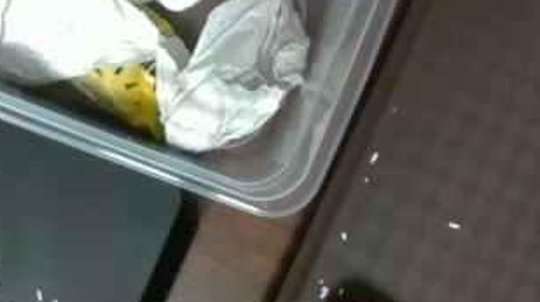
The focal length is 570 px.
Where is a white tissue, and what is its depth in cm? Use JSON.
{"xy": [221, 93], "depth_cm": 26.0}
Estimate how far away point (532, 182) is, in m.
0.332
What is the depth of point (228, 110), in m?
0.261
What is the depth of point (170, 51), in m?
0.266
